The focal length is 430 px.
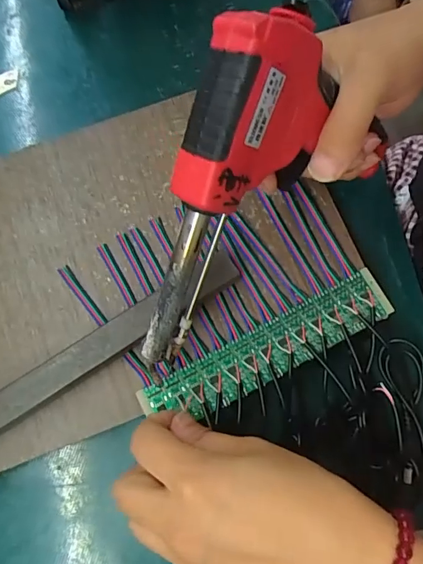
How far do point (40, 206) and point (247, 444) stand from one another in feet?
0.667

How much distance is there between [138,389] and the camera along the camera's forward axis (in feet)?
0.863

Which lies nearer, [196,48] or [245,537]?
[245,537]

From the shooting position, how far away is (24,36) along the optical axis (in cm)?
35.8

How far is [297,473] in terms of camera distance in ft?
0.637

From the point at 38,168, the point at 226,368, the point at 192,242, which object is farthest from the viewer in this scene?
the point at 38,168

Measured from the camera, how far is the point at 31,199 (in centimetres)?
29.4

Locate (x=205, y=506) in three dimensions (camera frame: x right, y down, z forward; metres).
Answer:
(-0.003, 0.096, 0.183)

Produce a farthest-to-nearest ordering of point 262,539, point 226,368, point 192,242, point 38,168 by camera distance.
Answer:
point 38,168
point 226,368
point 192,242
point 262,539

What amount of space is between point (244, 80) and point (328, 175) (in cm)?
7.5

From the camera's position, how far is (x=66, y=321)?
27.3 centimetres

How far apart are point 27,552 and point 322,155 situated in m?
0.296

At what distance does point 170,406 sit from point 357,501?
0.115 meters

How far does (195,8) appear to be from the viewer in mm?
369

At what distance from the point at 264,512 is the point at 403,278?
0.658 feet

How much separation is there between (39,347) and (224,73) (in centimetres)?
19.2

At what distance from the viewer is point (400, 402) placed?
0.887ft

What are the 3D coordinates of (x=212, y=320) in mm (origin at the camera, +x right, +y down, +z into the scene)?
(1, 24, 273)

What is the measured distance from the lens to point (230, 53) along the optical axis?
17.6cm

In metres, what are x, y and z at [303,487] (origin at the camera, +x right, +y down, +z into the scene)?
(0.040, 0.090, 0.188)

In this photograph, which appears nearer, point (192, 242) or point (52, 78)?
point (192, 242)

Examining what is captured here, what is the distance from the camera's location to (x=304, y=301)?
0.275 metres

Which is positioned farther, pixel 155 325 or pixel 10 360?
pixel 10 360
